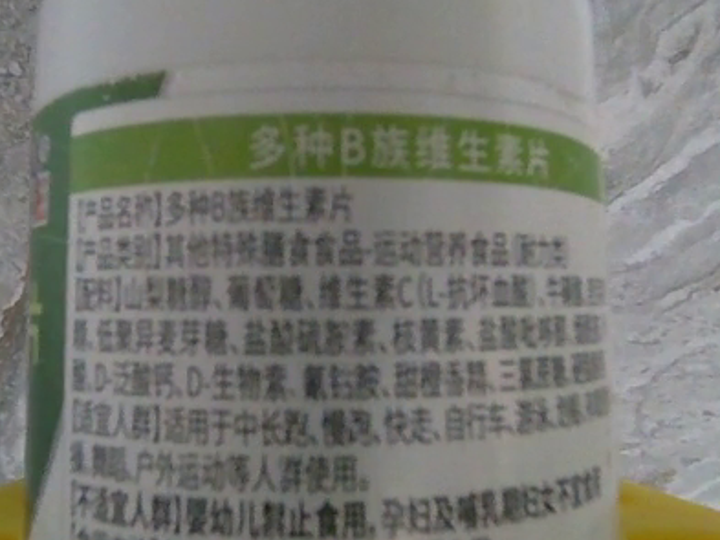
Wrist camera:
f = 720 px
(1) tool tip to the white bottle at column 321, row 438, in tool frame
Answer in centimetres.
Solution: Left by 0.1 centimeters, then up by 4.1 centimeters, then back by 3.5 centimeters.
